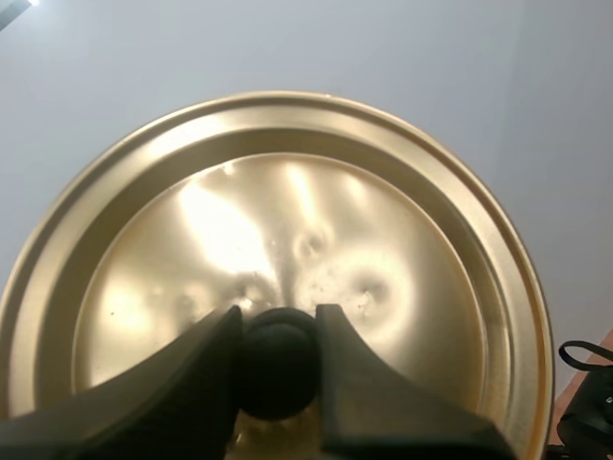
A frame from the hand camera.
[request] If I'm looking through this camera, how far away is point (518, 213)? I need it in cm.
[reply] 53.6 cm
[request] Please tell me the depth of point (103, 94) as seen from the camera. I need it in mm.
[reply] 363 mm
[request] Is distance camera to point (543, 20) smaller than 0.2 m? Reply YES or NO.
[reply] NO
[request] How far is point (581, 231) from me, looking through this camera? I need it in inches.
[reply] 22.6 in
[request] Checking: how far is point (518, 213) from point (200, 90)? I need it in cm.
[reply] 41.9 cm
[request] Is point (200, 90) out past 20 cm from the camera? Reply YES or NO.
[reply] YES
